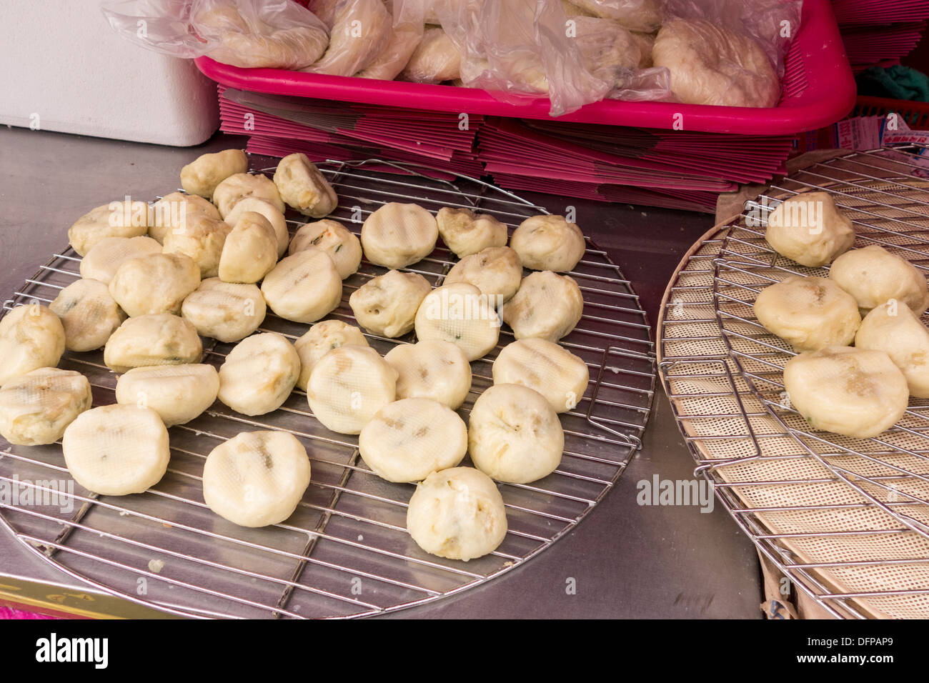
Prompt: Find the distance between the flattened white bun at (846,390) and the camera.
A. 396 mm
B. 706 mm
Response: B

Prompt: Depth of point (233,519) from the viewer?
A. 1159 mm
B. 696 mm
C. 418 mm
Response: B

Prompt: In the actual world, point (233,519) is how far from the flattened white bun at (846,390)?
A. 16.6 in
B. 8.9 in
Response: A

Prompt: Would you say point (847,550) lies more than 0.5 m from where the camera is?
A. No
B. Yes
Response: B

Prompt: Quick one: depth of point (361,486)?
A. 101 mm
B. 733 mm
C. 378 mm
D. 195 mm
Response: B

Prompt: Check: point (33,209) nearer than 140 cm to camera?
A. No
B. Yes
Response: B

